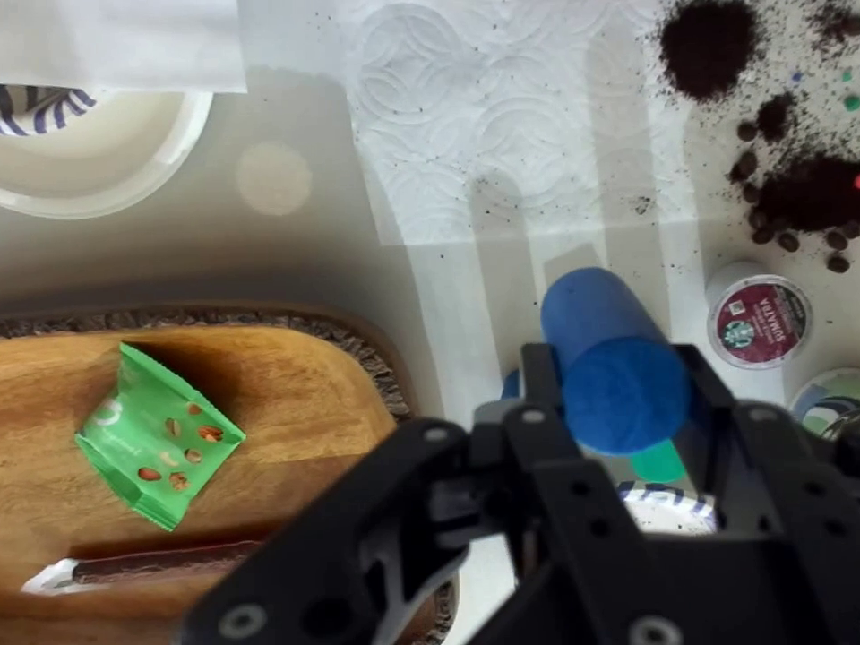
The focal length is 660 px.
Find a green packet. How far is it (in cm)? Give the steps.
Location: (165, 439)
Edge pixels: (103, 402), (207, 482)
Size in pixels = sqrt((207 - 103)^2 + (482 - 402)^2) = 131 px
Actual size ≈ 7.8 cm
Depth = focal length * actual size / size in pixels = 660 * 7.8 / 131 = 39.3 cm
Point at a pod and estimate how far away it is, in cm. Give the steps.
Location: (761, 322)
Edge pixels: (721, 357), (794, 285)
Size in pixels = sqrt((794 - 721)^2 + (357 - 285)^2) = 103 px
Actual size ≈ 4.8 cm
Depth = focal length * actual size / size in pixels = 660 * 4.8 / 103 = 30.8 cm
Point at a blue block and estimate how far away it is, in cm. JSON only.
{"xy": [617, 376], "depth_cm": 15.4}
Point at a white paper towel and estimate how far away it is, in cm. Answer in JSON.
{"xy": [492, 117], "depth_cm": 34.0}
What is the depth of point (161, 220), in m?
0.387
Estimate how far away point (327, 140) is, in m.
0.354
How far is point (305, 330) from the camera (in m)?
0.336
